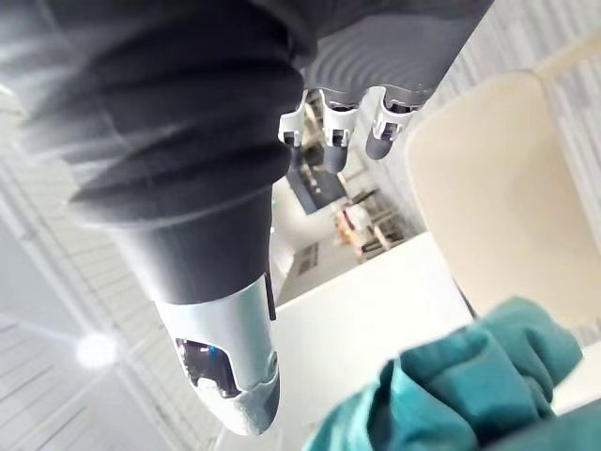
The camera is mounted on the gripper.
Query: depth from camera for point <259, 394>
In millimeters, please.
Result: 78 mm
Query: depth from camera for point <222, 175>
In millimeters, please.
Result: 56 mm
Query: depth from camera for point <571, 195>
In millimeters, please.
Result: 414 mm
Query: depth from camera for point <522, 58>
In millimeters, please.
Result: 988 mm
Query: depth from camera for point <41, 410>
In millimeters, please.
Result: 1992 mm
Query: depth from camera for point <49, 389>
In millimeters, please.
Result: 2043 mm
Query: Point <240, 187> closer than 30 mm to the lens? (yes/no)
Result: no
